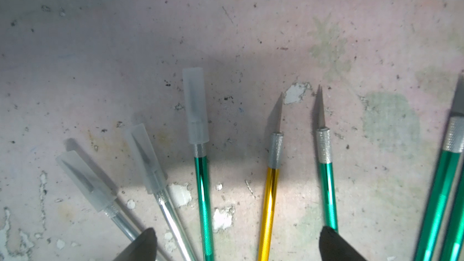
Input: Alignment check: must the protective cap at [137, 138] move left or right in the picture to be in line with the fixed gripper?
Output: right
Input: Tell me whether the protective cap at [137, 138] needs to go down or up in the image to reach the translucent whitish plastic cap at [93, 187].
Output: down
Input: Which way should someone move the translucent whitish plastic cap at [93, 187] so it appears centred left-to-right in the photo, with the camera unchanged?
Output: right
